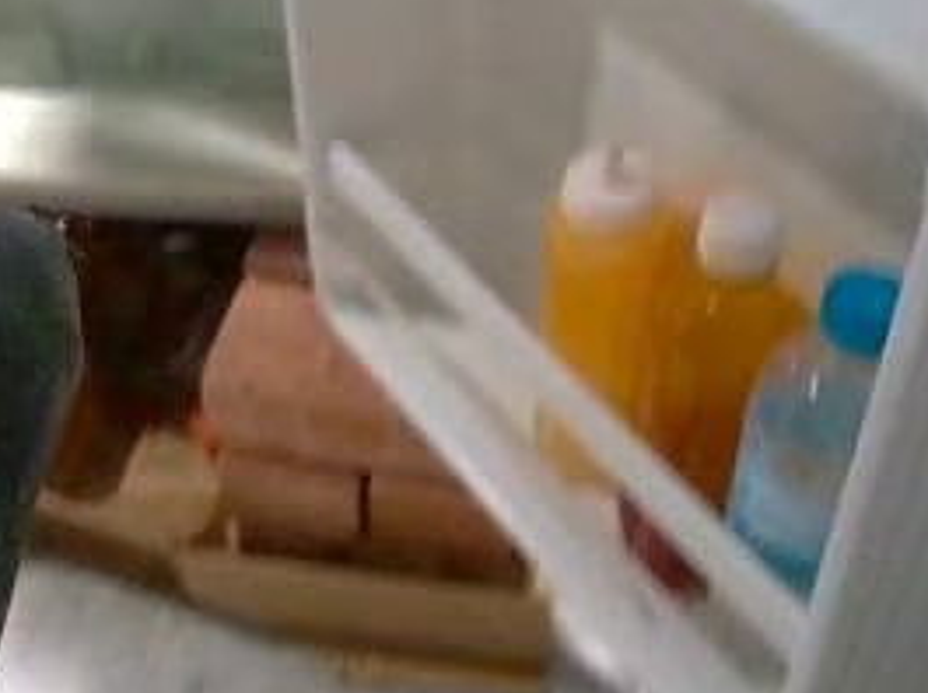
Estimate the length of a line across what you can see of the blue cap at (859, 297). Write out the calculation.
True size ~ 2.8 cm
Opposite edges: (846, 352), (867, 267)
Size in the image = sqrt((867 - 846)**2 + (352 - 267)**2) = 88 px
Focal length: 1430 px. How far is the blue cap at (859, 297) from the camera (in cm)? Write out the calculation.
Depth = focal length * true size / size in the image = 1430 * 2.8 / 88 = 45.5 cm
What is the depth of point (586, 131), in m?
0.631
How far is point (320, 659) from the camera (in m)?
0.927
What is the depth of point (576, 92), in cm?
62.6
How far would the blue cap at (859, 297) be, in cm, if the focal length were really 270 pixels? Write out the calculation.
Depth = focal length * true size / size in the image = 270 * 2.8 / 88 = 8.6 cm
